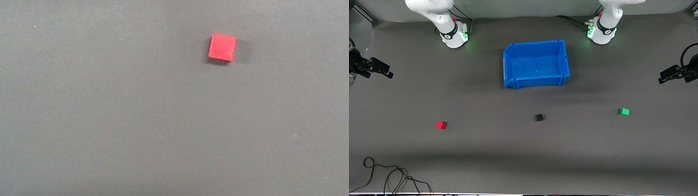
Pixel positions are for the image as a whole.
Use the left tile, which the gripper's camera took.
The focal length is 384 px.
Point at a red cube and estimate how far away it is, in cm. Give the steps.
Location: (223, 49)
Edge pixels: (219, 61), (225, 35)
Span in the image = √((225 − 219)² + (61 − 35)²) = 27 px
True span ≈ 4.0 cm
Depth = focal length × true span ÷ span in the image = 384 × 4.0 ÷ 27 = 56.9 cm
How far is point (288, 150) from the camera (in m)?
0.62
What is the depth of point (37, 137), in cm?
64.0
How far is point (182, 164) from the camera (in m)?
0.64
